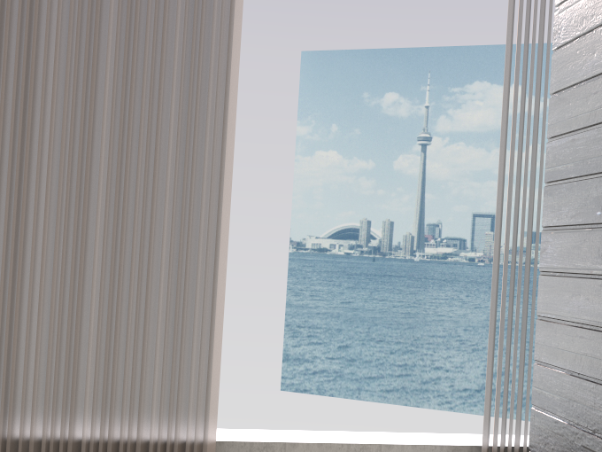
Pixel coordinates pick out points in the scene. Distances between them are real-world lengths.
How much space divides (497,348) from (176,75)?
1167 inches

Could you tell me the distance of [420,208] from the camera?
3199cm

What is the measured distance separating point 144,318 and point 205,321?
0.63 ft

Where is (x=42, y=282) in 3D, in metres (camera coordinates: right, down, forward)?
(-0.80, 0.17, 2.44)

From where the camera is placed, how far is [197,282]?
8.26ft

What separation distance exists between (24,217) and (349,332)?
30784 mm

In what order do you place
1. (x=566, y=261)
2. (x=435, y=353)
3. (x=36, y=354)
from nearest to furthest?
1. (x=566, y=261)
2. (x=36, y=354)
3. (x=435, y=353)

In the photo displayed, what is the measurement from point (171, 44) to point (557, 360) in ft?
5.00

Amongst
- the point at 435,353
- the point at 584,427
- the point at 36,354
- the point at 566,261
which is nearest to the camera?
the point at 584,427

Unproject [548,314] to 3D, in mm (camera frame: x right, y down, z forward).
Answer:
(682, 243, 2141)

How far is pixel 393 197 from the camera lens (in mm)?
32441

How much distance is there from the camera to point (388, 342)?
32.1 meters

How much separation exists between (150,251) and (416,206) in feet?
98.5

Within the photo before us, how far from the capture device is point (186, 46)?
2.54 m

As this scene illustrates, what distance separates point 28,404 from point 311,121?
31.9 m

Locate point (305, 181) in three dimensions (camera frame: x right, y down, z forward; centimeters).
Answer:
(22, -192, 3385)

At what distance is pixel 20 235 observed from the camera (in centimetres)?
244

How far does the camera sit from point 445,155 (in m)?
31.7

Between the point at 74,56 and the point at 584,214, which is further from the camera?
the point at 74,56

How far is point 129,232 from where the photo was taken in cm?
251

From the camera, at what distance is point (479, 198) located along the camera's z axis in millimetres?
31165

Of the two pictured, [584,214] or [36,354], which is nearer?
[584,214]

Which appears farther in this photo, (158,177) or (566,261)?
(158,177)
